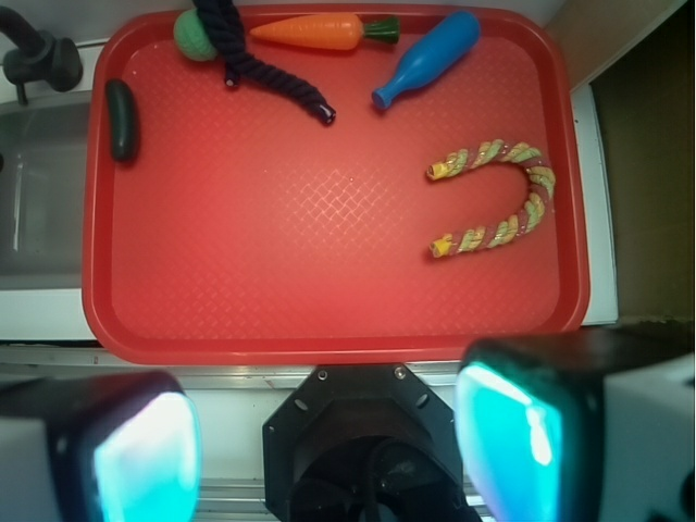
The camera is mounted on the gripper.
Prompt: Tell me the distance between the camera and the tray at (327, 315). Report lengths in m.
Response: Approx. 0.294 meters.

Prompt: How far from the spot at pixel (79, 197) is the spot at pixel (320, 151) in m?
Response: Approx. 0.217 meters.

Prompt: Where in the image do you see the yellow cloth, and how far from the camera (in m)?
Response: Not in this picture.

